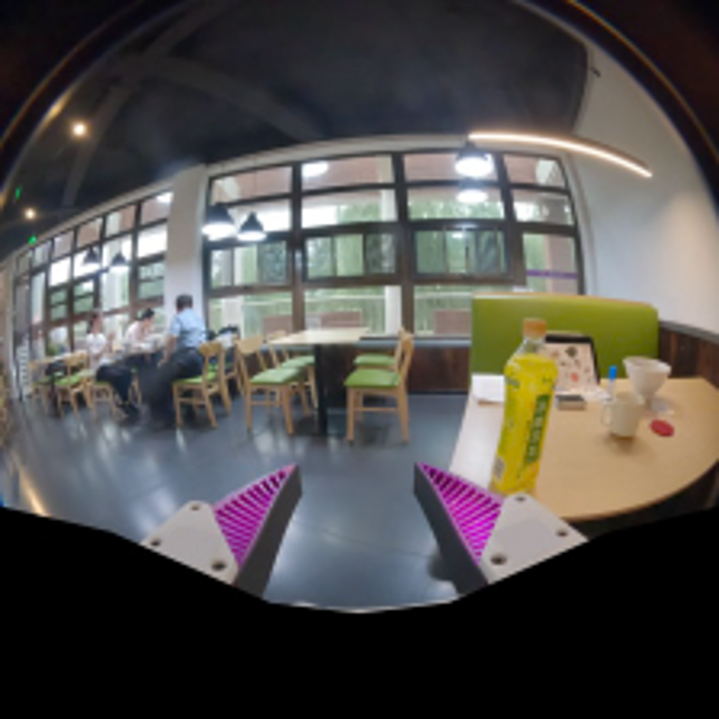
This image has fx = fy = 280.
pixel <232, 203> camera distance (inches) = 120.8
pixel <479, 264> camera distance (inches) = 116.6
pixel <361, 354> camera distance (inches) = 124.4
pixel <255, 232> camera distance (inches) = 98.2
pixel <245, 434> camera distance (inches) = 88.3
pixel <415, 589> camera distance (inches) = 32.4
